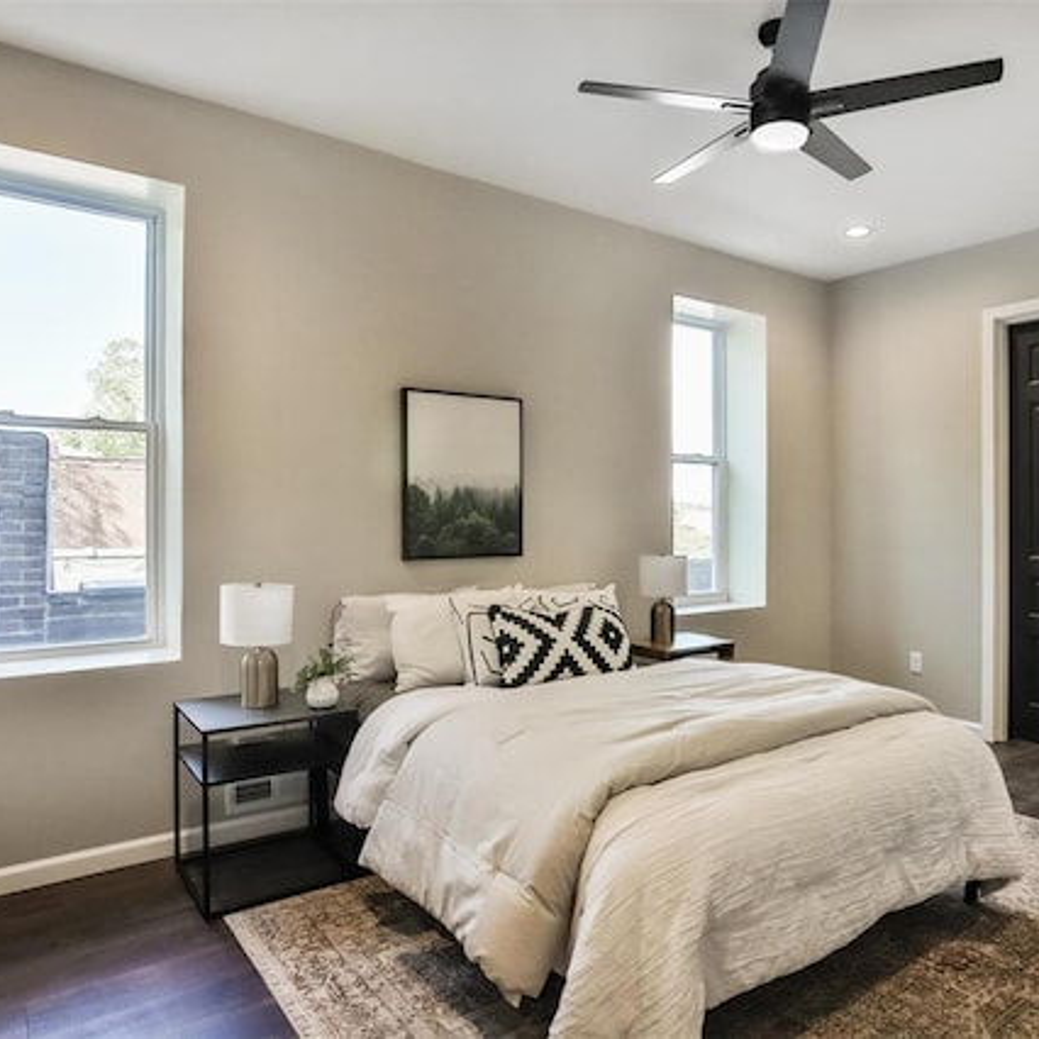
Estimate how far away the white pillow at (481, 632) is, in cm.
312.5
